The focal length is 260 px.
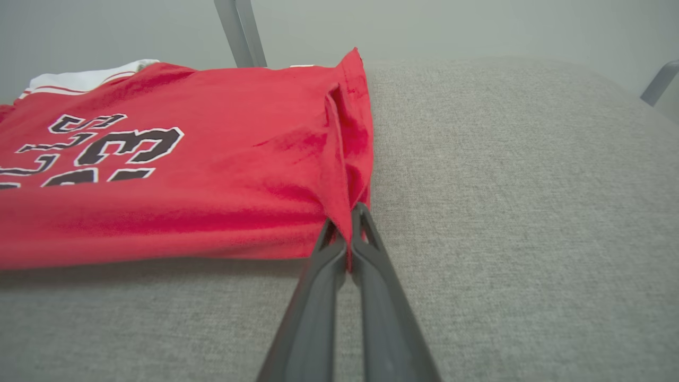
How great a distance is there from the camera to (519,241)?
0.433ft

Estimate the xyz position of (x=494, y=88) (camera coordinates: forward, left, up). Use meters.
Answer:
(0.241, -0.144, 0.095)

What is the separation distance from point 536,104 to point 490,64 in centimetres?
9.6

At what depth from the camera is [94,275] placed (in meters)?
0.131

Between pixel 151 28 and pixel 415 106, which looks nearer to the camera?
pixel 415 106

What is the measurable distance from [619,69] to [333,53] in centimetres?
65.7

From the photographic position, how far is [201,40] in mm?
574

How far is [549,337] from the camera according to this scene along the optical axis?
0.340ft

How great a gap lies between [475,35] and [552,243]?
1.856 feet

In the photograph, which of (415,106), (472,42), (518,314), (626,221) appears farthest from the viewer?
(472,42)

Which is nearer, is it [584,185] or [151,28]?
[584,185]

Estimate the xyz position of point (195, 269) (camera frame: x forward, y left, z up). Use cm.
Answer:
(13.0, 7.2, -3.9)

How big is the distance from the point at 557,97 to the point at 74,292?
372mm

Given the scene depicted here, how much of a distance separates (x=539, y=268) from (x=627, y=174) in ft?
0.363

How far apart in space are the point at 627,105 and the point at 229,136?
0.345 metres

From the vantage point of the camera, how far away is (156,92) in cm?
25.7

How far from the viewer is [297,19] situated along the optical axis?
1.743 feet

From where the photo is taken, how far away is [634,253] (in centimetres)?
12.5

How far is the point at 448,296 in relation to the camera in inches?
4.58

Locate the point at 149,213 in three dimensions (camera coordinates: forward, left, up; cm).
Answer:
(13.1, 9.7, -1.1)

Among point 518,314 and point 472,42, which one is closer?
point 518,314

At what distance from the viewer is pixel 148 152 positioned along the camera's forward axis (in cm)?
18.2

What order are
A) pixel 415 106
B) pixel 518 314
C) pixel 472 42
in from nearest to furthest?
pixel 518 314
pixel 415 106
pixel 472 42
